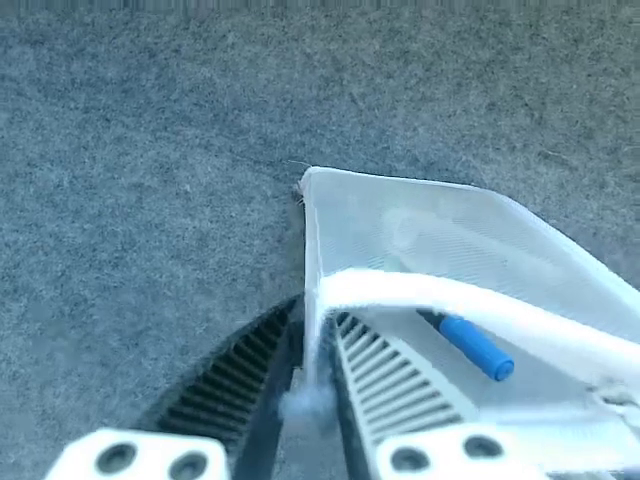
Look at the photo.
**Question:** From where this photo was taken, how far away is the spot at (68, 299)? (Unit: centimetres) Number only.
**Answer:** 29.2

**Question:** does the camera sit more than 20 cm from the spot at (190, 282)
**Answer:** Yes

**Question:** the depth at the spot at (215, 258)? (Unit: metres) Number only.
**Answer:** 0.284

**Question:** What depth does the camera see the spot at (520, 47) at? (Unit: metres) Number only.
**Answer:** 0.268

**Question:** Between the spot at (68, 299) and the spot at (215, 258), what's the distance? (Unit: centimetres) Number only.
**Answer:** 10.0

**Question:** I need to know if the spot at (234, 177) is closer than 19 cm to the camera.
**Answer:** No

